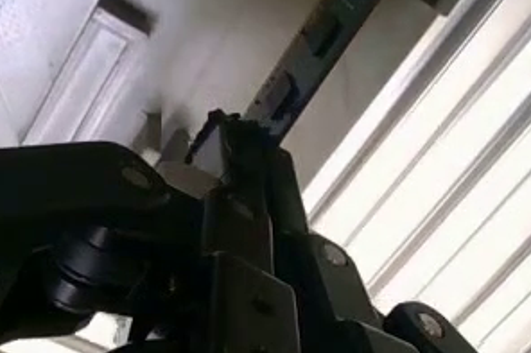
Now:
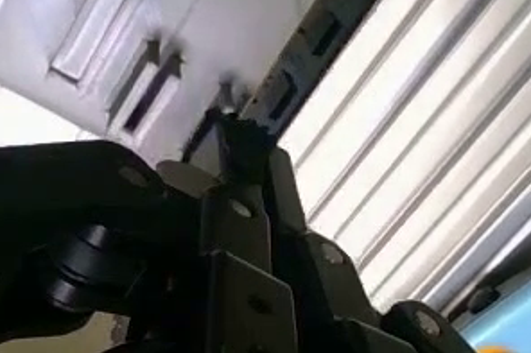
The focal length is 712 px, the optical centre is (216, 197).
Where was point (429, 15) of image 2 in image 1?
[507, 77]
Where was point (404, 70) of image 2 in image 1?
[472, 145]
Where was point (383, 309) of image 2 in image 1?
out of view
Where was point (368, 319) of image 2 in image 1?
on the gripper
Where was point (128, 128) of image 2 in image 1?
hidden
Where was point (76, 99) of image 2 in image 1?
hidden
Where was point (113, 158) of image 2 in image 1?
on the gripper
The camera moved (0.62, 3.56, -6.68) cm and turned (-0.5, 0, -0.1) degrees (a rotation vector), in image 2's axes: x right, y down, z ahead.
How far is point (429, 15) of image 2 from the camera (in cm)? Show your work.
In image 1: (507, 77)
Lens distortion: small
With the camera's turn undone = (507, 77) rotated by (0.5, 0, 0.1) degrees = (508, 71)
Shift in x = 508 − 429 = 79 px
Pixels from centre = 508 − 216 = 292 px
Depth = (focal length × move right − pixels from centre × move ahead) ÷ shift = (712 × 0.62 − 292 × (-6.68)) ÷ 79 = (441.44 − (-1950.56)) ÷ 79 = 2392 ÷ 79 = 30.3 cm
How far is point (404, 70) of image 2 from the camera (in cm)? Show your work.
In image 1: (472, 145)
Lens distortion: small
With the camera's turn undone = (472, 145) rotated by (0.5, 0, 0.1) degrees = (472, 139)
Shift in y = 139 − 70 = 69 px
Pixels from centre = 139 − 197 = -58 px
Depth = (focal length × move down − pixels from centre × move ahead) ÷ shift = (712 × 3.56 − (-58) × (-6.68)) ÷ 69 = (2534.72 − 387.44) ÷ 69 = 2147.28 ÷ 69 = 31.1 cm
